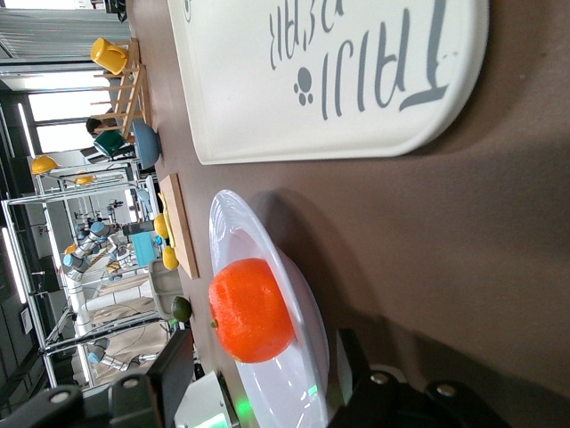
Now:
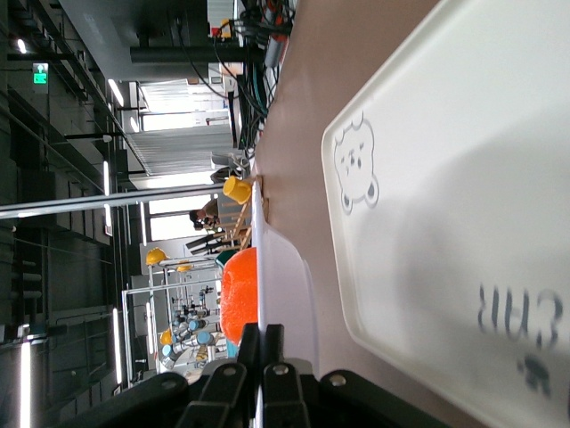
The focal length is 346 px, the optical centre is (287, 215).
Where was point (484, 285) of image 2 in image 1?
[272, 13]
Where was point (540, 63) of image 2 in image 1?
out of view
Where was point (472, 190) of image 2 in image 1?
out of view
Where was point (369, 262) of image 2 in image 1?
[206, 68]
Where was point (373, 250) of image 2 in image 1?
[207, 49]
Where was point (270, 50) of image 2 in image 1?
out of view
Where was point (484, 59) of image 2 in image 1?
out of view
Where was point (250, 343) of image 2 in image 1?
on the gripper
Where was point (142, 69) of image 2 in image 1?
out of view
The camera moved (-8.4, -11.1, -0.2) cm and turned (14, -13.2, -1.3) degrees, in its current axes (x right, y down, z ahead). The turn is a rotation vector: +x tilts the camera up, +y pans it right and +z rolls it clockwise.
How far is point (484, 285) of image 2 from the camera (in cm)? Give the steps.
Match in image 1: (272, 13)
Lens distortion: small
Without the rotation = (272, 13) rotated by (-14, 13.2, 1.3) degrees = (354, 112)
Disparity in y = 112 - 285 = -173 px
Pixels from centre = 112 - 215 = -103 px
Depth = (focal length × move down - pixels from centre × move ahead) / disparity = (346 × (-11.1) - (-103) × (-0.2)) / (-173) = (-3840.6 - 20.6) / (-173) = -3861.2 / (-173) = 22.3 cm
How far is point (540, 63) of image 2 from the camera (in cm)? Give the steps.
Match in image 1: out of view, so can't triangulate
Depth by eye ≈ 16.6 cm
